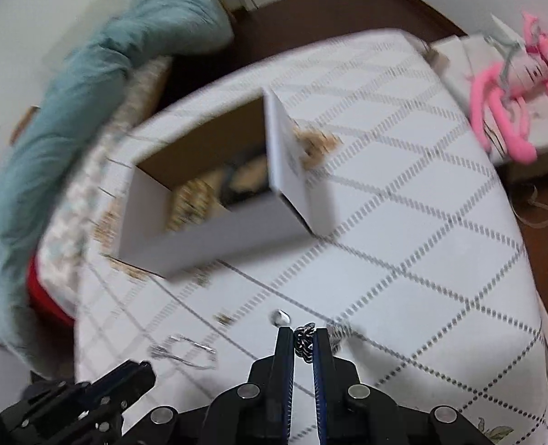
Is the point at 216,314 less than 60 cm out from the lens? yes
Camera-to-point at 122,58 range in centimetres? 60.6
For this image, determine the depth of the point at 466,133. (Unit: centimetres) 21.3
